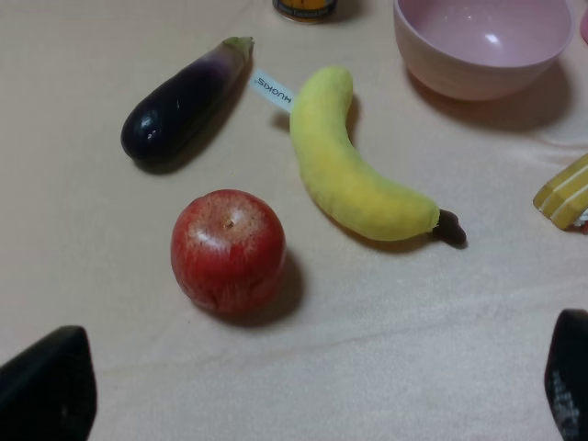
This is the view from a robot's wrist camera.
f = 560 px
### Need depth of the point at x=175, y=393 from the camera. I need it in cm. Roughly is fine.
34 centimetres.

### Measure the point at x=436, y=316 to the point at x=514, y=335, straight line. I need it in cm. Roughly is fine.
5 centimetres.

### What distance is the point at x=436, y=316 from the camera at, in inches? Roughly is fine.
15 inches.

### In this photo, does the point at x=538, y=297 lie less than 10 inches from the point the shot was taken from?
No.

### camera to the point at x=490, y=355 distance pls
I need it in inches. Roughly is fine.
15 inches.

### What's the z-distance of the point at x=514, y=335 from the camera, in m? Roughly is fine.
0.38 metres.

